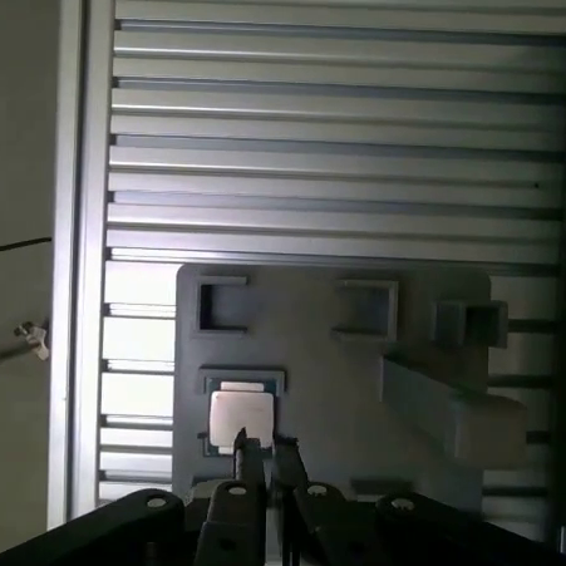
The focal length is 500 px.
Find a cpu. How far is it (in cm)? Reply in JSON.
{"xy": [241, 418], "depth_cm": 33.0}
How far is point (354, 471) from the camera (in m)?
0.345
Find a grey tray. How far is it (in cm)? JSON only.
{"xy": [328, 364], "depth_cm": 34.3}
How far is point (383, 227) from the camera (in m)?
0.346
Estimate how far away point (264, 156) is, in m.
0.345
